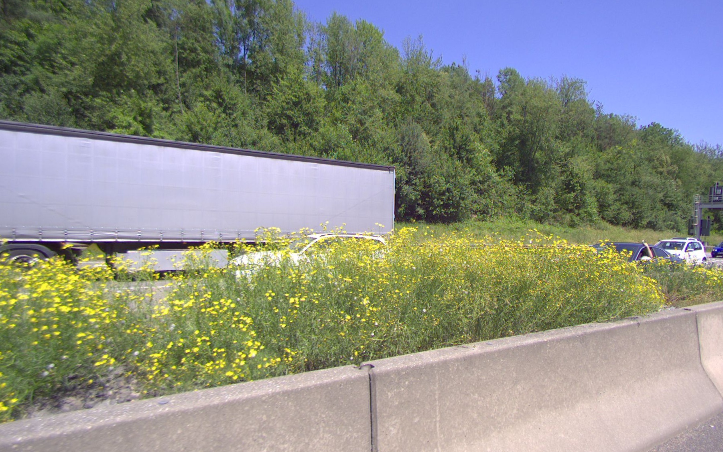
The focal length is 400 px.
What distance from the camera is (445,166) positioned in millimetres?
36469

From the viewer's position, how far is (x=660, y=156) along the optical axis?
73.3 m

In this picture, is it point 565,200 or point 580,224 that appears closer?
point 580,224

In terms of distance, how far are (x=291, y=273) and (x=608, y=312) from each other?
2.62 m

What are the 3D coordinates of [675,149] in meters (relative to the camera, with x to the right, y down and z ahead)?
(61.42, -14.33, 76.17)

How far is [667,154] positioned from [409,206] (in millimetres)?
85831

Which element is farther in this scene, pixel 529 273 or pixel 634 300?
pixel 634 300

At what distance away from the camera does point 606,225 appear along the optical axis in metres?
52.0

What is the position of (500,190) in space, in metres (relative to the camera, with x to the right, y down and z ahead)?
(17.67, -4.28, 49.98)

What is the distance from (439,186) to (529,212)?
66.2 ft

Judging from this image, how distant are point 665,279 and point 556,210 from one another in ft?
156

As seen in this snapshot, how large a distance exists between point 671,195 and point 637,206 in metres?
19.4

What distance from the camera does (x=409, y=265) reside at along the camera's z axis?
2.85 metres

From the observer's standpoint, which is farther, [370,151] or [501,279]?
[370,151]

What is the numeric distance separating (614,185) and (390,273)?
67.3 metres

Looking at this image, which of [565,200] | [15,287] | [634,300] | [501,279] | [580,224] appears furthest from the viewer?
[565,200]

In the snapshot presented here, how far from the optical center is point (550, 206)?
48996mm

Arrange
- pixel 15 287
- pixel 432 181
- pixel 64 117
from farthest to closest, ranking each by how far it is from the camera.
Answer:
1. pixel 432 181
2. pixel 64 117
3. pixel 15 287

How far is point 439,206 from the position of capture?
35.3m

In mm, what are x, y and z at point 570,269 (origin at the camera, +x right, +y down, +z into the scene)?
(1621, 321, 3020)

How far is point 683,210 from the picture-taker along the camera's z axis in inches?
2736

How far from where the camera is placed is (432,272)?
9.25ft

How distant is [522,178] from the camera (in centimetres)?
5145
